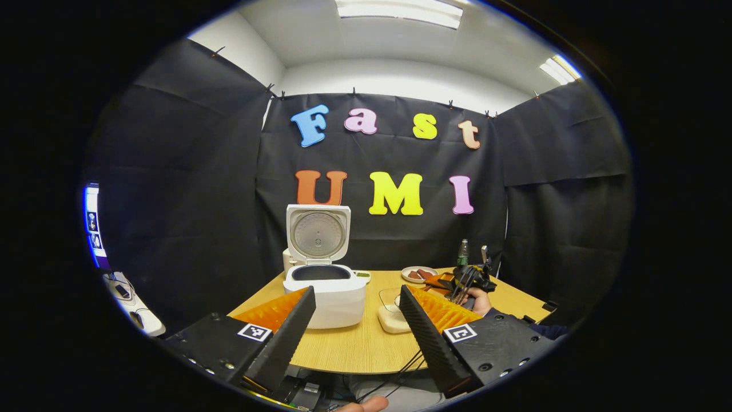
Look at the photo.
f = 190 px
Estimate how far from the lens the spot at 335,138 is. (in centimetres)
I'd say 106.4 centimetres.
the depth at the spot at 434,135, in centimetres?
I'd estimate 107.7 centimetres.
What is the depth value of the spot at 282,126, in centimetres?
About 102.1 centimetres.
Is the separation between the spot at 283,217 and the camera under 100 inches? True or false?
true
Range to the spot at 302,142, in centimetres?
It's 104.6 centimetres away.
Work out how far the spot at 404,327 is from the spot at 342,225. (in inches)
Approximately 17.6 inches.
